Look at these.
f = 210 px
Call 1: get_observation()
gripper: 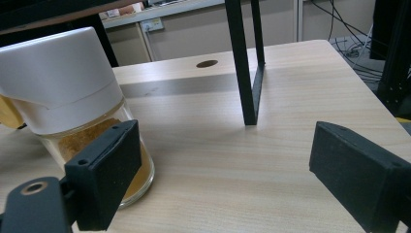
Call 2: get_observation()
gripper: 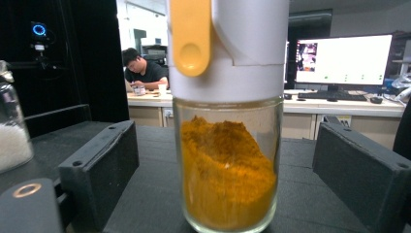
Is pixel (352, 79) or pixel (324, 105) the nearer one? pixel (324, 105)
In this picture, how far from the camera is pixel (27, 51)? 1151 millimeters
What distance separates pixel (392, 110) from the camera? 1145 millimeters
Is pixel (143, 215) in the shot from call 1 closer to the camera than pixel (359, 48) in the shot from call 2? yes
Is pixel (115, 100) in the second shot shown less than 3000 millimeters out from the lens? yes
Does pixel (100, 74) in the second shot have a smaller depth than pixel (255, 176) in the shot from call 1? no
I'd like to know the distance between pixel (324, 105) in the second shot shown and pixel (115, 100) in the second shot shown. 1265 millimeters
